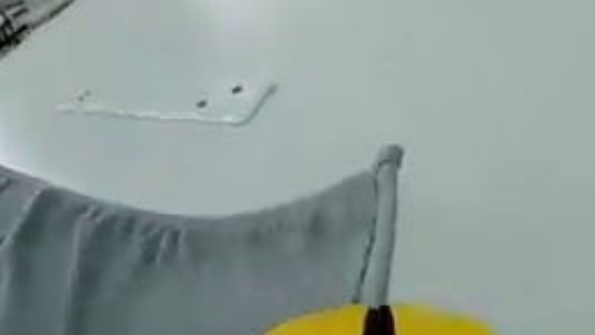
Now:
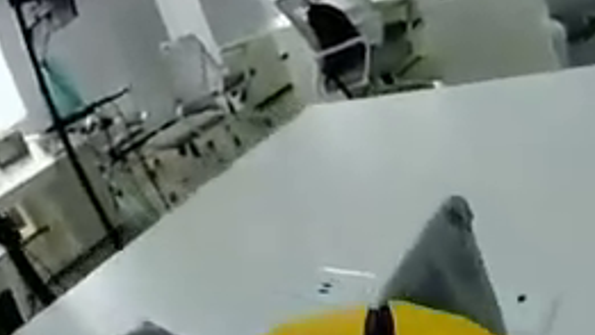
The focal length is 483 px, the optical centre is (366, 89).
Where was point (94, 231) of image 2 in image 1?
out of view
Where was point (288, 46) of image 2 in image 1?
out of view
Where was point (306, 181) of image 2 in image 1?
[111, 9]
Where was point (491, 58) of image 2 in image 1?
out of view
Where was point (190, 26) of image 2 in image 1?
out of view
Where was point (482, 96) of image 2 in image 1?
out of view
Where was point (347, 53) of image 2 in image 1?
out of view
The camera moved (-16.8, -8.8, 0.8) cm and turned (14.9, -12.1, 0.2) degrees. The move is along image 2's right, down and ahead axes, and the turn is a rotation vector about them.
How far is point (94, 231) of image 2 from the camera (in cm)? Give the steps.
Same point in image 1: out of view, so can't triangulate
Depth by eye ~ 280.5 cm
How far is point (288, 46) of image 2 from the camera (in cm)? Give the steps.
Same point in image 1: out of view, so can't triangulate
Depth by eye ~ 415.8 cm
